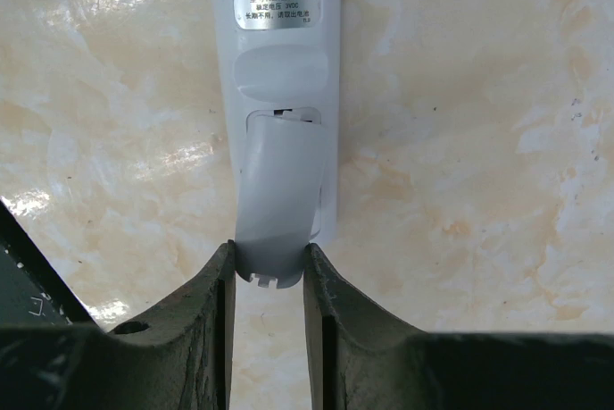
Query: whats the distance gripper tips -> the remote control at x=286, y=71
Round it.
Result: around 7 centimeters
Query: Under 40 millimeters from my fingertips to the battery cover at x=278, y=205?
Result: yes
